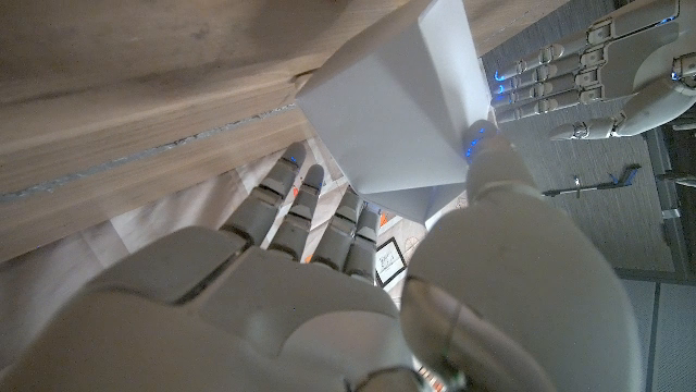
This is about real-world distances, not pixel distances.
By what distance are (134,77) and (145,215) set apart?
0.386 metres

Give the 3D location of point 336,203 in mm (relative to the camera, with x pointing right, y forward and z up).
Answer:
(-39, 606, 3)

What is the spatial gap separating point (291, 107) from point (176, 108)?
144 millimetres

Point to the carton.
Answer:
(397, 103)

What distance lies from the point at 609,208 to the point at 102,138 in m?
2.305

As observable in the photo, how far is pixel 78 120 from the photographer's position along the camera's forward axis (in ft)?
0.469

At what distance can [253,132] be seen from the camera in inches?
12.97

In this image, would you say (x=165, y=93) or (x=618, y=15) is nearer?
(x=165, y=93)

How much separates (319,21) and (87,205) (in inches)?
12.98

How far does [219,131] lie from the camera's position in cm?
26.1

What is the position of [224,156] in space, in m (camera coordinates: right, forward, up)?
(-0.194, 0.370, 0.068)

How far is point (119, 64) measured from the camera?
11.9 cm

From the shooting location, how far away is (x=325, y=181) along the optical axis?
1.957 ft

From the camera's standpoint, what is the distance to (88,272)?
38.3 centimetres

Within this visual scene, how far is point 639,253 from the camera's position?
156.4 cm

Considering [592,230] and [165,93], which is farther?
[592,230]

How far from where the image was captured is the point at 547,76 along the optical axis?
313 millimetres
